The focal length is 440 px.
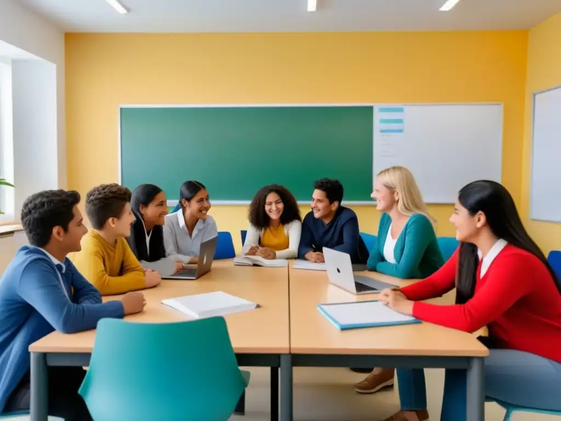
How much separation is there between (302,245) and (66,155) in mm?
2803

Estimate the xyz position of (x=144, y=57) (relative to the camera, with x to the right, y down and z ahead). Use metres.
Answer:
(-1.35, -1.52, 4.41)

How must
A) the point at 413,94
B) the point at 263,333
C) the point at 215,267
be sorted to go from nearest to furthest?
the point at 263,333, the point at 215,267, the point at 413,94

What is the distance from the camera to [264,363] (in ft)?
4.47

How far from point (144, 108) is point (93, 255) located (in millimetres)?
2826

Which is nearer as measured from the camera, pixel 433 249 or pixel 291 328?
pixel 291 328

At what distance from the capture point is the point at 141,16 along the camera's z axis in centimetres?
396

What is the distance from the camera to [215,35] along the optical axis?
173 inches

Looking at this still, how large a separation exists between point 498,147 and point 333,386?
301 centimetres

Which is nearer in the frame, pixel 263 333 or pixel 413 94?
pixel 263 333

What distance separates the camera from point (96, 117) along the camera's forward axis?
177 inches

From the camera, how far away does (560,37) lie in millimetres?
3797

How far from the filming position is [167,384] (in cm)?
123

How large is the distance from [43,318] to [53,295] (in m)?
0.16

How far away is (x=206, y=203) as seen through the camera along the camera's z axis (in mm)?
3002

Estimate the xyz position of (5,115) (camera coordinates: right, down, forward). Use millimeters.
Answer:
(-2645, -910, 4277)

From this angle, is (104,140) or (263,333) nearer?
(263,333)

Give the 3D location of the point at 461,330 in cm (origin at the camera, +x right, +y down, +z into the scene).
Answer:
(60, 39, 146)

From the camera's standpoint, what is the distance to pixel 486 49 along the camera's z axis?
4312mm

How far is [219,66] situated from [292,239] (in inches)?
83.7

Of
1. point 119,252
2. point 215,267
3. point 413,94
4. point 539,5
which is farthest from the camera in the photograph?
point 413,94

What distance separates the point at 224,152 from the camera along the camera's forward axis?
177 inches

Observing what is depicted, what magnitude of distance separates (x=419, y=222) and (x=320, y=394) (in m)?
1.11
